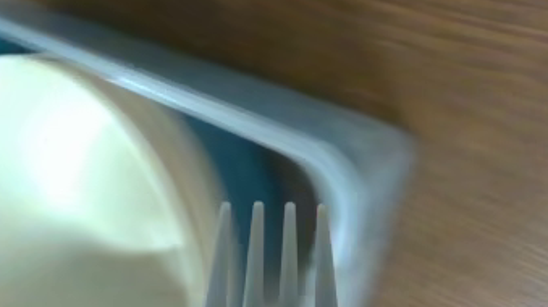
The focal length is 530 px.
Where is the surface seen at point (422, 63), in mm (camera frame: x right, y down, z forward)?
(61, -37, 220)

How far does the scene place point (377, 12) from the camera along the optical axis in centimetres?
22.5

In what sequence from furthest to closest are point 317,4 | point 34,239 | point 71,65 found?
point 34,239 → point 317,4 → point 71,65

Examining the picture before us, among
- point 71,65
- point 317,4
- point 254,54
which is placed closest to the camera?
point 71,65

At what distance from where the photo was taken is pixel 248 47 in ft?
0.85

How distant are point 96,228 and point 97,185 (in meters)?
0.03

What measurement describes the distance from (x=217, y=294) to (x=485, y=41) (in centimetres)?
15.9

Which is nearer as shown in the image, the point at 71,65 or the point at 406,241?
the point at 71,65

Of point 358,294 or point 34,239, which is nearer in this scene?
point 358,294

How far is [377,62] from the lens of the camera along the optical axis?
0.23 metres

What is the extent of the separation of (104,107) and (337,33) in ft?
0.36

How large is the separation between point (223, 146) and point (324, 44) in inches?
2.63

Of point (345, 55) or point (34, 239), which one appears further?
point (34, 239)

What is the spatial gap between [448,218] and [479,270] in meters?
0.03

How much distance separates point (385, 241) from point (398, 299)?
1.12 inches

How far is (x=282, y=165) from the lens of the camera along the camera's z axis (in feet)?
0.85

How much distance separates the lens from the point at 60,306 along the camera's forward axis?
0.28 metres

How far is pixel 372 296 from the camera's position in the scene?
0.824 feet

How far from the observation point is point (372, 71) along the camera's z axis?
0.23m

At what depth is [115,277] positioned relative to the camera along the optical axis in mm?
290

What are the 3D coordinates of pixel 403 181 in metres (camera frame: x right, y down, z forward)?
(0.056, 0.013, 0.233)

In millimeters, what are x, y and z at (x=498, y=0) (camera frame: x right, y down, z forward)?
(84, -57, 201)

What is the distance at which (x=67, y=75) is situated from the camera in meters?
0.18
